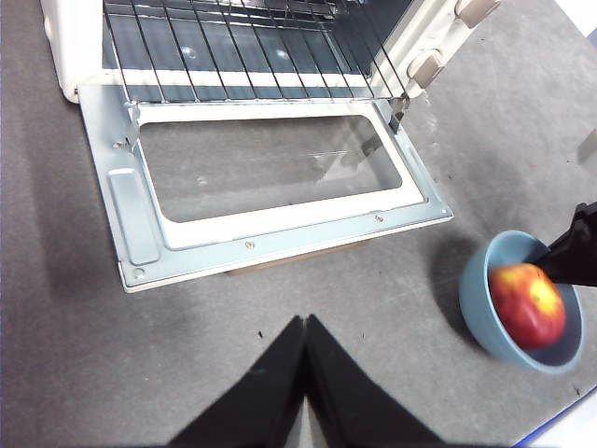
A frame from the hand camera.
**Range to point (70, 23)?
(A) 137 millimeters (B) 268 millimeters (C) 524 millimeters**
B

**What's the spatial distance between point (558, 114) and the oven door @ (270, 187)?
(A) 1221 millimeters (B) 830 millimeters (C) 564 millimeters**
C

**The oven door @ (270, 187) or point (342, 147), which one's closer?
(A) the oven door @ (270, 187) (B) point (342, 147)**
A

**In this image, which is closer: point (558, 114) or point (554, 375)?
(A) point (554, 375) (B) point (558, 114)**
A

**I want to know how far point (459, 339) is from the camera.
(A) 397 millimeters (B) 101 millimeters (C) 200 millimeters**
A

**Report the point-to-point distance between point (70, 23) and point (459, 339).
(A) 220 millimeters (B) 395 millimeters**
B

